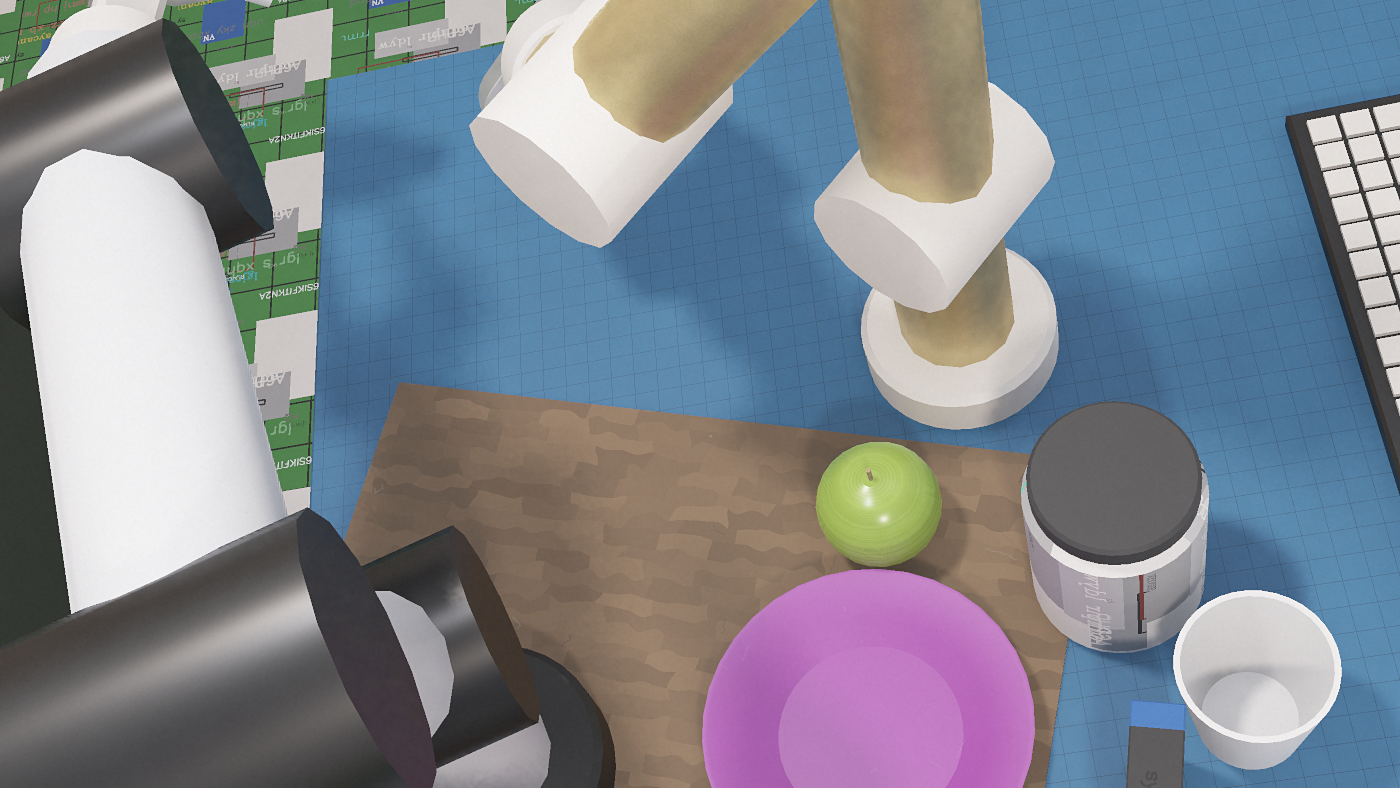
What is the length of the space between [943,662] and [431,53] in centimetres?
159.5

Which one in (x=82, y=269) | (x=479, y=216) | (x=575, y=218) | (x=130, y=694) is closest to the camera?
(x=130, y=694)

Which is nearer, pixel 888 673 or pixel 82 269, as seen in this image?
pixel 82 269

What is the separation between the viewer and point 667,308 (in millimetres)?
1122

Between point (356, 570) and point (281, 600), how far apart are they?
75 millimetres

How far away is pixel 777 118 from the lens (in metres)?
1.17

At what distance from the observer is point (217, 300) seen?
0.70 metres

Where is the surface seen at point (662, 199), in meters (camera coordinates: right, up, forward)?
(-0.024, 0.124, 1.163)

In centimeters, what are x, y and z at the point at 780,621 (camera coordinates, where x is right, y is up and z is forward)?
(4.4, -12.3, 98.4)

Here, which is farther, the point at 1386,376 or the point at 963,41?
the point at 1386,376

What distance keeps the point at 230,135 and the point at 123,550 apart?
10.52 inches

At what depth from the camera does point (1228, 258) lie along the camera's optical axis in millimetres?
1054

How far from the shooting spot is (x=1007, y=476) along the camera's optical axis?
39.99 inches

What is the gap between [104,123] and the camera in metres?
0.74

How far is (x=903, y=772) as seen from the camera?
943mm

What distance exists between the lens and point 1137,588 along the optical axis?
874 millimetres

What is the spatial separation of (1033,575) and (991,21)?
0.41 meters
